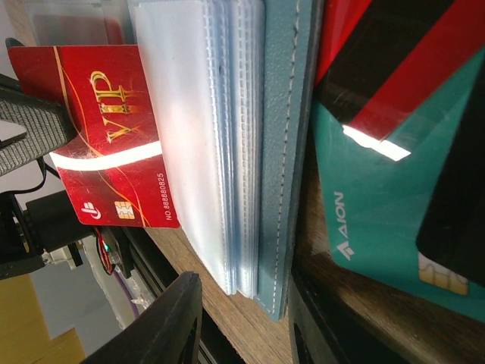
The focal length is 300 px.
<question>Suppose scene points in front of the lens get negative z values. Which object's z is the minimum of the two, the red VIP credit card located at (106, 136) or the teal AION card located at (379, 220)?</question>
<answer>the red VIP credit card</answer>
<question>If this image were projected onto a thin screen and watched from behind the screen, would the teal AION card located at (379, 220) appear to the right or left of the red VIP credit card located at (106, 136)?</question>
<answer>left</answer>
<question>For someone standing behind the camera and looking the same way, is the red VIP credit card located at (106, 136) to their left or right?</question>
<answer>left</answer>
